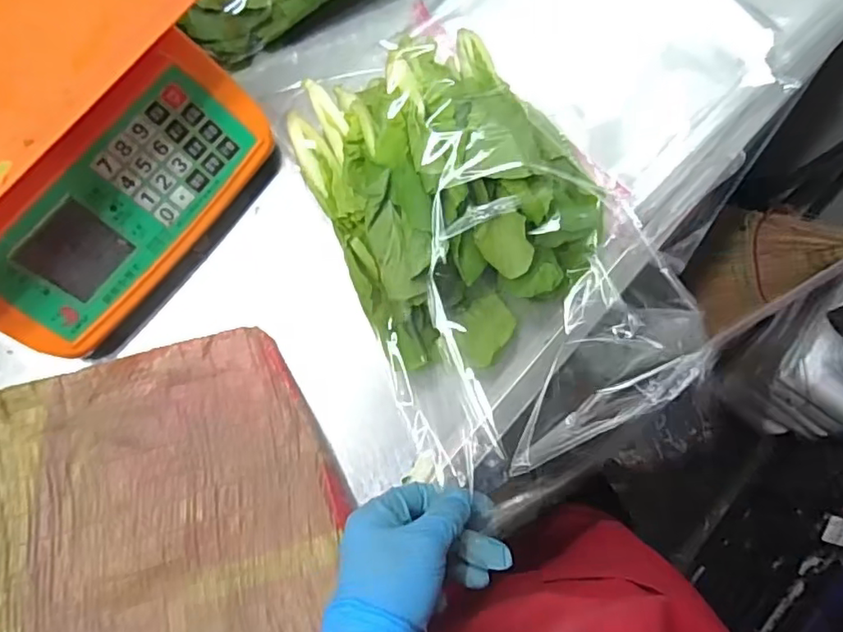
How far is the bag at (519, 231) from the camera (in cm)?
42.3
